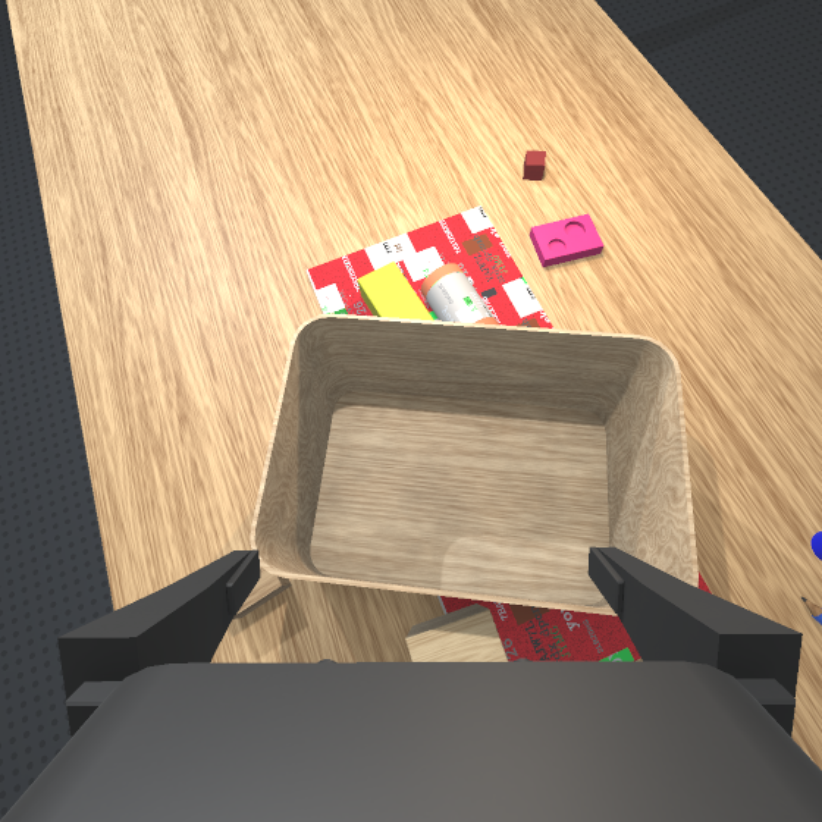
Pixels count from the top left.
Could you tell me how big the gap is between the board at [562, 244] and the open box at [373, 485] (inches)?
8.2 inches
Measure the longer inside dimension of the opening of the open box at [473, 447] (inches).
13.3 inches
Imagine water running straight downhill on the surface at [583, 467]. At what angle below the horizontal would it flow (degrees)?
0 deg
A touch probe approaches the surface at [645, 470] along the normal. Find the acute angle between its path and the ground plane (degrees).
0 deg
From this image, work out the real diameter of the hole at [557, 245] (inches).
1.0 inches
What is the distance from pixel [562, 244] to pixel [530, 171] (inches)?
5.3 inches
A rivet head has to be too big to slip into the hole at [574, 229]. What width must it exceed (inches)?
1.1 inches
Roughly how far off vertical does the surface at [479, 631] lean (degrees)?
90 deg
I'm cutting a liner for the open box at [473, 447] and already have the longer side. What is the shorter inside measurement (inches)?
9.0 inches
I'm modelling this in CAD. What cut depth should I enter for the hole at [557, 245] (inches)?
0.2 inches
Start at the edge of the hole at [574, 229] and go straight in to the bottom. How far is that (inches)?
0.3 inches
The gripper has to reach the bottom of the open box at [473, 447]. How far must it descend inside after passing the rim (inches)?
7.2 inches
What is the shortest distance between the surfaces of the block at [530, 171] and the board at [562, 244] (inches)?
3.6 inches
